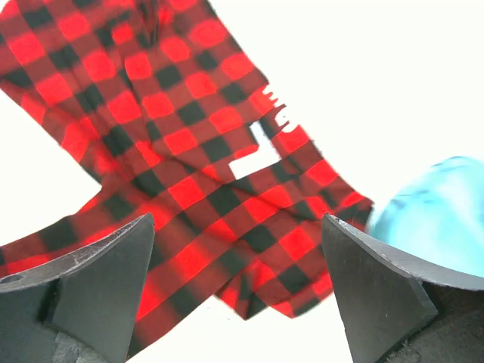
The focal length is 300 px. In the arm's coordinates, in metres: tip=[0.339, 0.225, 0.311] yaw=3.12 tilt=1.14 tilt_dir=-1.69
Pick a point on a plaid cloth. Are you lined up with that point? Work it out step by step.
Plaid cloth: at (144, 87)
Spot straight below the gripper: (200, 248)
Error right in the picture ≈ -0.094 m
Error up in the picture ≈ 0.243 m
Picture right, in the arm's axes = (cos(yaw), sin(yaw)) = (cos(3.12), sin(3.12)) = (-1.000, 0.022)
Picture up, in the arm's axes = (-sin(yaw), cos(yaw)) = (-0.022, -1.000)
Move = error right × picture right + error up × picture up = -0.094 × (-1.000, 0.022) + 0.243 × (-0.022, -1.000) = (0.089, -0.245) m
New position = tip + move = (0.339, 0.225) + (0.089, -0.245) = (0.428, -0.020) m
Length of the move = √(0.089² + (-0.245)²) = 0.261 m
Lined up (within 0.02 m)? 0.261 ≥ 0.02, so no
